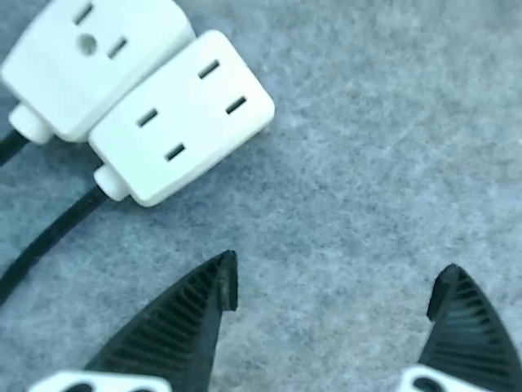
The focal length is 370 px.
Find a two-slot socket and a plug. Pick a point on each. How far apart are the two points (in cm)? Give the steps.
Two-slot socket: at (87, 44), depth ≈ 9.8 cm
Plug: at (204, 104), depth ≈ 10.0 cm
Offset across the image ≈ 3.4 cm
Depth offset = 10.0 - 9.8 = 0.2 cm
Distance = √(offset across the image² + depth offset²) = √(3.4² + 0.2²) = 3.4 cm
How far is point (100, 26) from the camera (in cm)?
9.6
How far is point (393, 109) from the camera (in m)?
0.120
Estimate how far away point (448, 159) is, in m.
0.122
